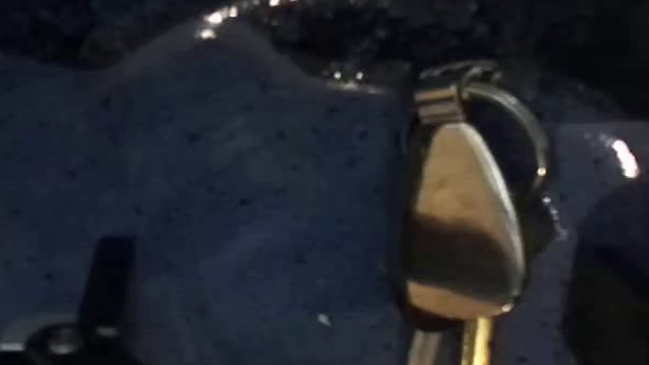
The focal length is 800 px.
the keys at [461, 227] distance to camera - 0.152 metres
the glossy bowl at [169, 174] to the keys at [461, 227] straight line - 0.059 metres
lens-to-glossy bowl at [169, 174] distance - 0.163 metres
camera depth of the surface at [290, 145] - 0.164 metres
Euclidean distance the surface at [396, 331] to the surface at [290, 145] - 0.046 metres
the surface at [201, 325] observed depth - 0.172 metres
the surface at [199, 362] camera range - 0.174 metres
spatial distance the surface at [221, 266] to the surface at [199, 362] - 0.023 metres
